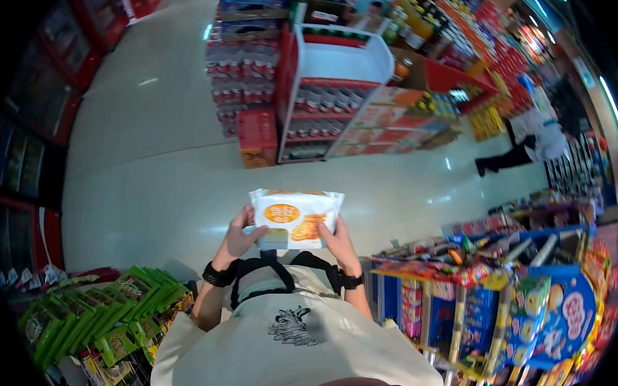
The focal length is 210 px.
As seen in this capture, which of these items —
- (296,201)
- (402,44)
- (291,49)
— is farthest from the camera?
(402,44)

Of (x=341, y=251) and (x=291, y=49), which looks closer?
(x=341, y=251)

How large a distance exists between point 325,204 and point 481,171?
3096 millimetres

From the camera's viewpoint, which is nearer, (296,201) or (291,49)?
(296,201)

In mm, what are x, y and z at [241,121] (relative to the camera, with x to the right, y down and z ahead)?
(-409, -433, 1198)

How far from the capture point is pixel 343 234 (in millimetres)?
472

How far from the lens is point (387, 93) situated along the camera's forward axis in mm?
816

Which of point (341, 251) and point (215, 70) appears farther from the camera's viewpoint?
point (215, 70)

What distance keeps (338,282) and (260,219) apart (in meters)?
0.241

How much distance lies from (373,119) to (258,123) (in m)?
0.660

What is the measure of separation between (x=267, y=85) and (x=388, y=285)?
136.8cm

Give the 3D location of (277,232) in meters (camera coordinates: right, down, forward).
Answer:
(-0.070, 0.088, 0.471)

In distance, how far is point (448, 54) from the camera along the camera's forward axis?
80.6cm

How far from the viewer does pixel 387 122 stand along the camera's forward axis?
3.866 ft

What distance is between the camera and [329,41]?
735 mm

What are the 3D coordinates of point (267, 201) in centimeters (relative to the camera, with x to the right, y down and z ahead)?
(-8.5, 1.8, 43.1)

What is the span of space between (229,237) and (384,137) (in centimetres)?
130.6

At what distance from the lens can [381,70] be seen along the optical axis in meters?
0.717

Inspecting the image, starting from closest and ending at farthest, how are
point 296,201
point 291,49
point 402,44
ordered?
point 296,201 < point 291,49 < point 402,44

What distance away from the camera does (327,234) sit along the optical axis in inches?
18.60

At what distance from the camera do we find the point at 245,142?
1.191 metres

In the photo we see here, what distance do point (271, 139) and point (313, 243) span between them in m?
0.862

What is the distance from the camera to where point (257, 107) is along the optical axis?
120.3cm
